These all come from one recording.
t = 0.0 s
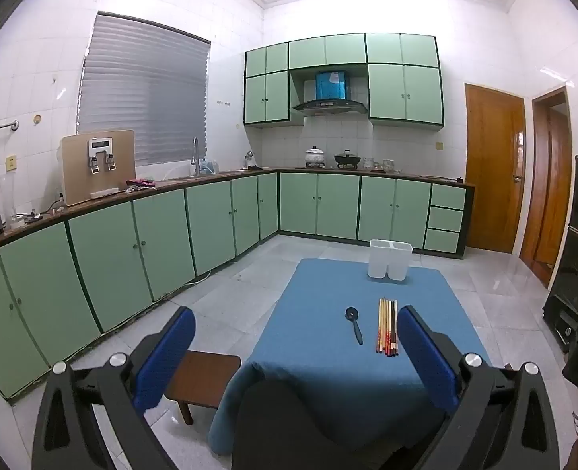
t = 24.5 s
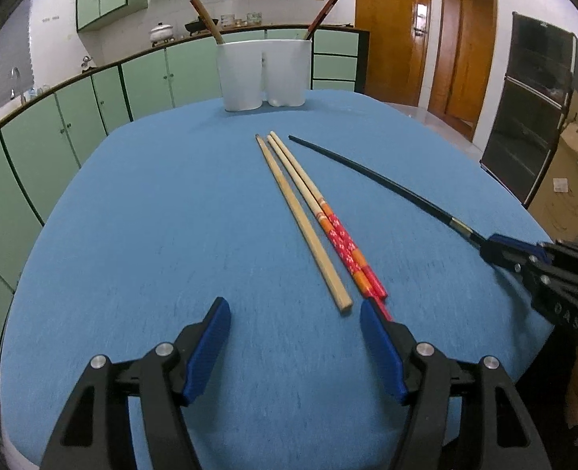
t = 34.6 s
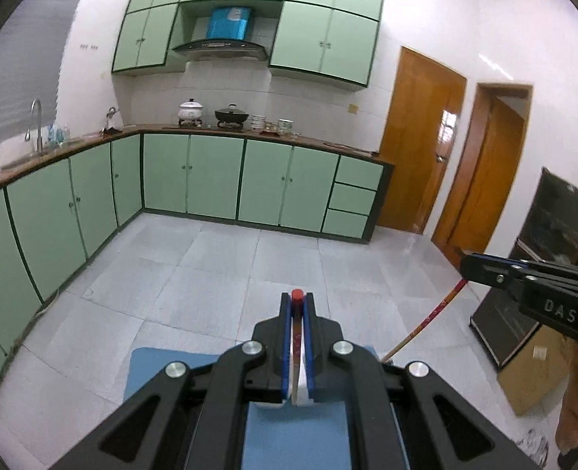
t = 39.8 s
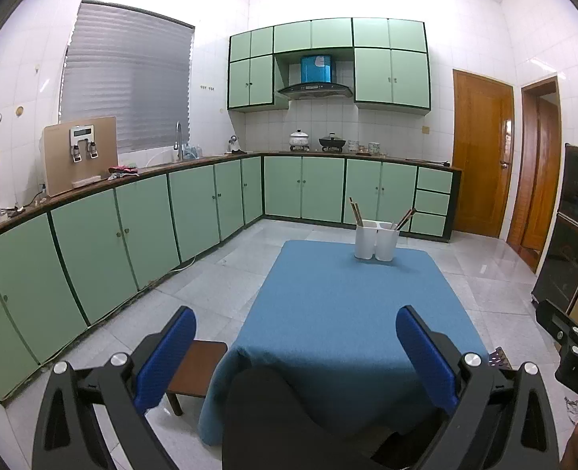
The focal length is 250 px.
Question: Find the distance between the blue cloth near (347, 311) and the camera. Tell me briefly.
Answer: Depth: 57.9 centimeters.

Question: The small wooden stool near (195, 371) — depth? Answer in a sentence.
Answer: The camera is 68.6 centimeters from the small wooden stool near (195, 371).

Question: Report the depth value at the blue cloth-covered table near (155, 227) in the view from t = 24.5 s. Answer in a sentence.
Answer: Its depth is about 17.0 centimeters.

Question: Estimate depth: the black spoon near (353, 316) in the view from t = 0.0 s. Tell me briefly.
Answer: 61.8 centimeters from the camera.

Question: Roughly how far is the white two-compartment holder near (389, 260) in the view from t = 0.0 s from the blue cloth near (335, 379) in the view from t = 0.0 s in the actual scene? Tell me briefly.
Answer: Just about 49.7 centimeters.

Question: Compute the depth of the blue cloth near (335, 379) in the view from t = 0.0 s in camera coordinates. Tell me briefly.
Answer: Somewhere near 43.9 centimeters.

